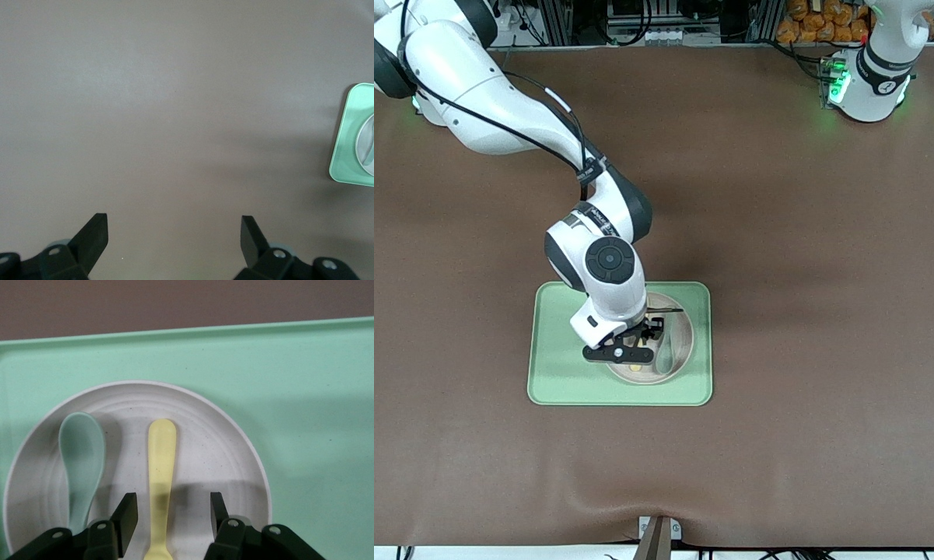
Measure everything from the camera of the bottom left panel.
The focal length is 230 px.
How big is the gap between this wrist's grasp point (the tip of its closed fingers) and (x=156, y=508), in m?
0.02

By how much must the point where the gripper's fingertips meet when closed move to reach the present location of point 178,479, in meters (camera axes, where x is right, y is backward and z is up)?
(0.003, -0.023, 0.011)

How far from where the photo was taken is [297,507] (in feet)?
0.62

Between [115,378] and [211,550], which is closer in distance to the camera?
[211,550]

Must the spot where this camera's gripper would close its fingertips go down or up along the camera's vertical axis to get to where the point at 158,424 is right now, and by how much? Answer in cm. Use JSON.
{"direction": "up", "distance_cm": 5.7}

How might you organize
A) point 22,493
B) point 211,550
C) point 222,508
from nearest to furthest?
1. point 211,550
2. point 222,508
3. point 22,493

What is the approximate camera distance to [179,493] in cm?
18.6

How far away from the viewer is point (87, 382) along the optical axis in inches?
7.42

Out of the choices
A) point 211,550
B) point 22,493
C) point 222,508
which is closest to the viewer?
point 211,550

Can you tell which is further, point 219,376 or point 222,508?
point 219,376

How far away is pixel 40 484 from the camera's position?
7.09 inches

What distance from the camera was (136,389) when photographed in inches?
6.77

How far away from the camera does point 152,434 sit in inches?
7.07

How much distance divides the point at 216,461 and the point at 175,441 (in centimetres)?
3.8

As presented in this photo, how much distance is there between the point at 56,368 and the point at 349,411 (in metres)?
0.25

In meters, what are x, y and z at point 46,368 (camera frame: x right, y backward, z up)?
(-0.120, -0.189, 0.045)

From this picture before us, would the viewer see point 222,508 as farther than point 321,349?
No

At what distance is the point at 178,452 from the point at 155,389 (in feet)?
0.18

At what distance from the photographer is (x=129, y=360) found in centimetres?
18.8

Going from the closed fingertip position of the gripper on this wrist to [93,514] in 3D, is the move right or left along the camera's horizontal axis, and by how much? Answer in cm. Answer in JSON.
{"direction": "left", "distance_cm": 6.8}

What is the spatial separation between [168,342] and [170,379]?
0.03 metres

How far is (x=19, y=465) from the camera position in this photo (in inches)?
6.60

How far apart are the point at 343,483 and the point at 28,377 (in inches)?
11.02

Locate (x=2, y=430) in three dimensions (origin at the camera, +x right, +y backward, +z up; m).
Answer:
(-0.159, -0.191, -0.008)

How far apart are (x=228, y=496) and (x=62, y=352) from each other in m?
0.18

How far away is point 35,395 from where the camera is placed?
19.0cm

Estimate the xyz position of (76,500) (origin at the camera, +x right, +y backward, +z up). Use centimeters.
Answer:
(-8.6, -17.3, -6.1)
